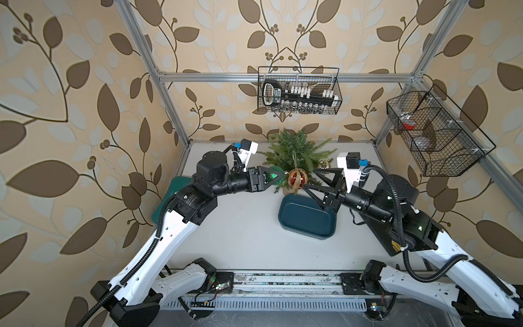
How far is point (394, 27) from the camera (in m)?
0.799
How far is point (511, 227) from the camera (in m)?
0.580
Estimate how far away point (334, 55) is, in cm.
87.8
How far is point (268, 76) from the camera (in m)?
0.922
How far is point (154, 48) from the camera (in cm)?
86.2
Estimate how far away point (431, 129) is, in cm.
82.2
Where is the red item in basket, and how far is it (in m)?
(408, 127), 0.837 m
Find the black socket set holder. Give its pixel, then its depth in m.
(299, 98), 0.849 m
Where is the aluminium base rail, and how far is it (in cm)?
(267, 283), 76.4 cm
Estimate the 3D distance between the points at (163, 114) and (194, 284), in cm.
84.8
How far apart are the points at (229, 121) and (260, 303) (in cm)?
88.0
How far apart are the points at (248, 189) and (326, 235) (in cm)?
45.1
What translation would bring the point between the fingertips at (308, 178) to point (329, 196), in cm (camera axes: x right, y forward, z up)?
3.3, -8.2, -3.7
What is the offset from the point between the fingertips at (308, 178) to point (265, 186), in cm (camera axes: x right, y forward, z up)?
-11.5, -2.0, -2.1
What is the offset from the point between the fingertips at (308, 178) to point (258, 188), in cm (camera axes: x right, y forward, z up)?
-13.6, -2.1, -2.5
